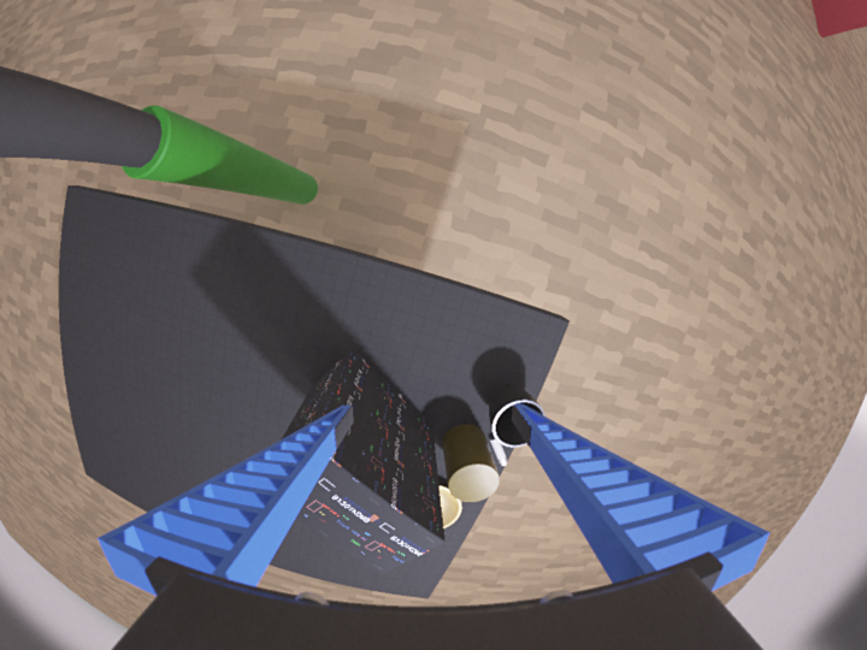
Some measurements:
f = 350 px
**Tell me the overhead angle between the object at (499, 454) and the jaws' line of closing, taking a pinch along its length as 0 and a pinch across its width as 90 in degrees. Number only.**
68

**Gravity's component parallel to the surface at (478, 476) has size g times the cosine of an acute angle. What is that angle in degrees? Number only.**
90

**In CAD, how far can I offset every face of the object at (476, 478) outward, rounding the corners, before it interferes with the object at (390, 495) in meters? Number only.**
0.02

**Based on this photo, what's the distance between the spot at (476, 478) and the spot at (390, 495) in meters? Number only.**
0.13

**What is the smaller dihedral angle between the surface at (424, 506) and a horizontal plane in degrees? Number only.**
90

